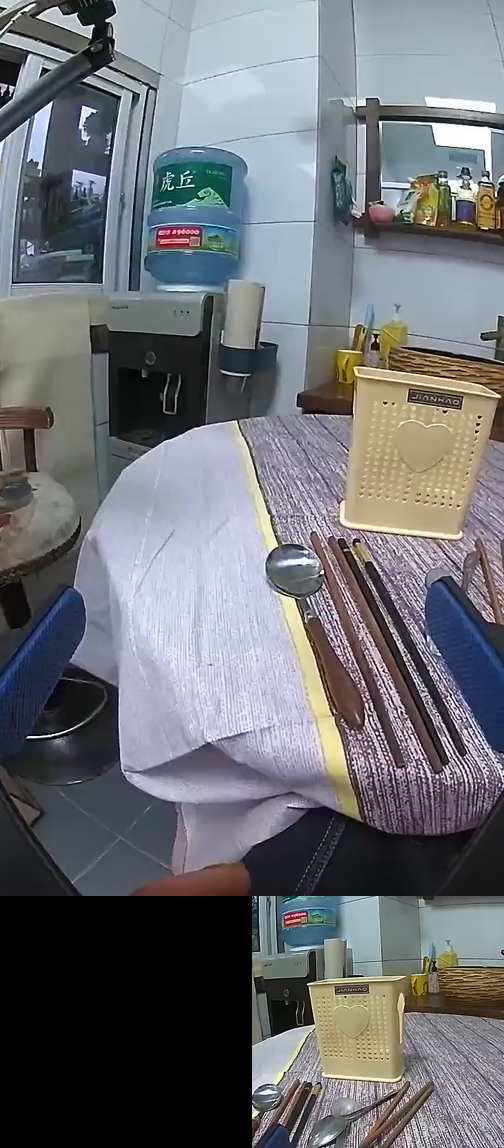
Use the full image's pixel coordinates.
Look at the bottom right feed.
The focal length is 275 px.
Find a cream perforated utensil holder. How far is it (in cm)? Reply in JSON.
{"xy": [360, 1030], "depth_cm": 39.2}
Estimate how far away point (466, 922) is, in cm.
126.7
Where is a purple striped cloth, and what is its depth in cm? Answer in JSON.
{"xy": [486, 1114], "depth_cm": 30.9}
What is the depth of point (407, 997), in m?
1.253
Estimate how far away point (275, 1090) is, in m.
0.352
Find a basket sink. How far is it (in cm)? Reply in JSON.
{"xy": [482, 983], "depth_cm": 93.0}
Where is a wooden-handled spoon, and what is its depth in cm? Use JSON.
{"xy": [266, 1097], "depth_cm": 33.7}
